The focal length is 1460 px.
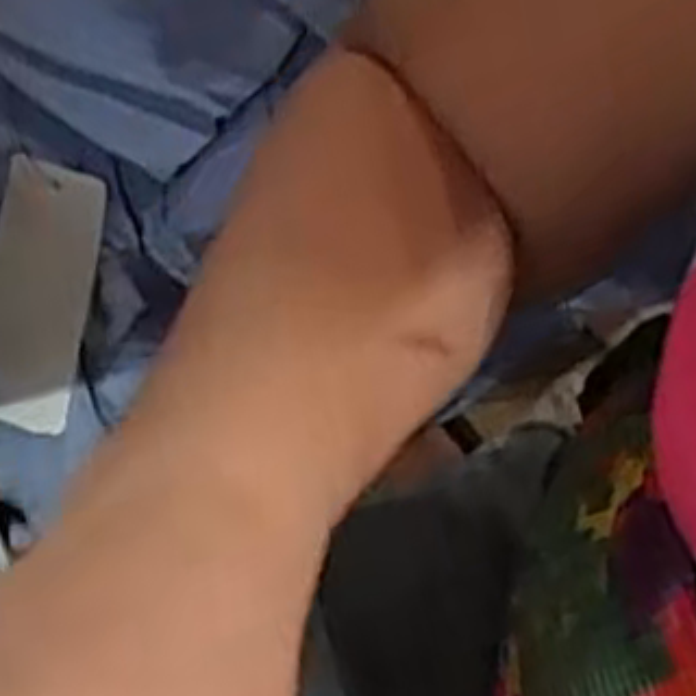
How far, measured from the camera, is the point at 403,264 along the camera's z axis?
34.0 cm

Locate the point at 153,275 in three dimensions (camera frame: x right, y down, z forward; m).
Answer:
(-0.085, -0.032, 0.628)

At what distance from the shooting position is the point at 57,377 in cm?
63.8

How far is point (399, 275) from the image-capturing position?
1.106ft

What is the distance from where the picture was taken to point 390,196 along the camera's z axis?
35.4 centimetres

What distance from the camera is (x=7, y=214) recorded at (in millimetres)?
619

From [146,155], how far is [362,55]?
0.725 ft

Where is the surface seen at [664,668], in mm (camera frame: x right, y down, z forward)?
(76, 78, 363)

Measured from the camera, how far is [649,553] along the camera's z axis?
38.1 cm

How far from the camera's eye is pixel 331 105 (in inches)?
15.18

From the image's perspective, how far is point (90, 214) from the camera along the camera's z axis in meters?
0.614

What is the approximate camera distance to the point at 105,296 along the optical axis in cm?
62.7

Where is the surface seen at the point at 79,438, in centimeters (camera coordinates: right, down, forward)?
(-12.0, 4.0, 64.4)
